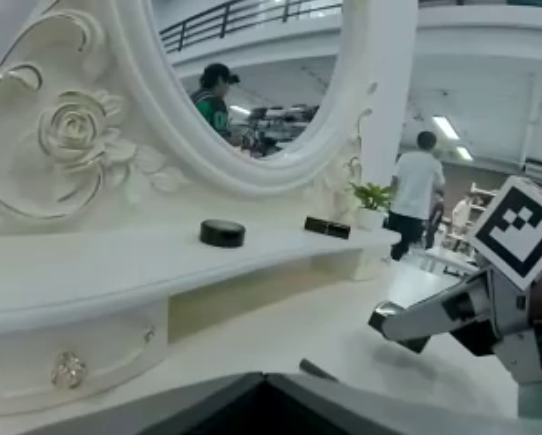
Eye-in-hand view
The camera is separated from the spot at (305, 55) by 3254 millimetres.
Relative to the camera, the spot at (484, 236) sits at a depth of 189 millimetres.
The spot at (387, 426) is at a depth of 61 millimetres.
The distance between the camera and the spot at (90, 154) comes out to 217 millimetres.
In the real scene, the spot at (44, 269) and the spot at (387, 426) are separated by 212 millimetres, point to point.
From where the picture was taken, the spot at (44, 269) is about 155 millimetres away.
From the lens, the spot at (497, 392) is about 237 millimetres away.
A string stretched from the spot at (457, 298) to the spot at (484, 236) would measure 57 millimetres.
